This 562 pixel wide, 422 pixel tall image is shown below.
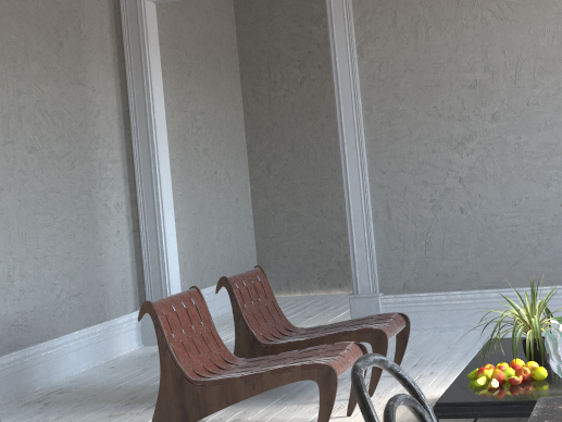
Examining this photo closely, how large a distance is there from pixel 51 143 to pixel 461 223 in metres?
3.00

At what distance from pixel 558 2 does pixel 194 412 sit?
3847mm

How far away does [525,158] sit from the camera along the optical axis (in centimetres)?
676

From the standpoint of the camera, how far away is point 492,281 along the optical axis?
692 centimetres

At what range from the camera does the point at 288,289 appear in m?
10.1

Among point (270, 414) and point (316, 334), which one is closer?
point (270, 414)

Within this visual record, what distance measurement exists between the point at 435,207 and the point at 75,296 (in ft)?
8.81

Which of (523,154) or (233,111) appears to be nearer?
(523,154)

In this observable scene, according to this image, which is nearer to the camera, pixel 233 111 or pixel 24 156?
pixel 24 156

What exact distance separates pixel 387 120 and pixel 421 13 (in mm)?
830

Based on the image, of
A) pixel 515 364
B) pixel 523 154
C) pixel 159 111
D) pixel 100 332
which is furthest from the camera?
pixel 159 111

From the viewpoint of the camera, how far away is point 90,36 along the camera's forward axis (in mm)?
7595

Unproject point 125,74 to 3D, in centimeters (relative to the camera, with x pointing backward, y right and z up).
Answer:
(-793, -126, 111)

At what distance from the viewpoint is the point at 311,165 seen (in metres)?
9.88

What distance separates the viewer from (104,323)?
24.5ft

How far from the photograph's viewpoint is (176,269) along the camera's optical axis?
8021mm

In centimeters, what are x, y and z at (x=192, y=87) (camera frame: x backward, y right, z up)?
(-912, -82, 116)

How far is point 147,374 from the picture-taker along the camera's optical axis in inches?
266

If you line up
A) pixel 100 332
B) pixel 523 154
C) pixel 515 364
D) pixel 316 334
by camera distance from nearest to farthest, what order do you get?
pixel 515 364 < pixel 316 334 < pixel 523 154 < pixel 100 332

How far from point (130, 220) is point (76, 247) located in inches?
30.8

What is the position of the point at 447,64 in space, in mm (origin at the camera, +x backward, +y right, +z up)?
(-6926, 1215, 1070)

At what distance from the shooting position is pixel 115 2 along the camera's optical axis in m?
7.92

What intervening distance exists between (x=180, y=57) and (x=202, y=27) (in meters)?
0.60
